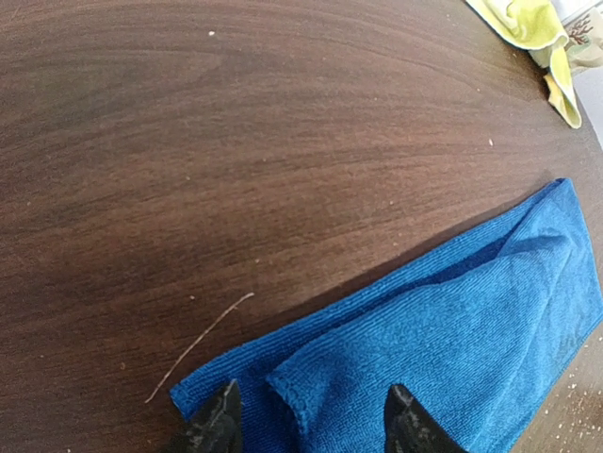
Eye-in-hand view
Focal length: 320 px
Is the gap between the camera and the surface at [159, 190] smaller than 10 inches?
yes
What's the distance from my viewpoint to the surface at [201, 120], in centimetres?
Its depth is about 11.8 centimetres.
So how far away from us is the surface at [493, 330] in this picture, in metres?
It's 0.128 metres away.
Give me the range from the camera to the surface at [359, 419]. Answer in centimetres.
That's 10.1 centimetres.
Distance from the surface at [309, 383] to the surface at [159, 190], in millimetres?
Close to 85 millimetres.
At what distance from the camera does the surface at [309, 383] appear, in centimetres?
Somewhere near 9.6 centimetres.
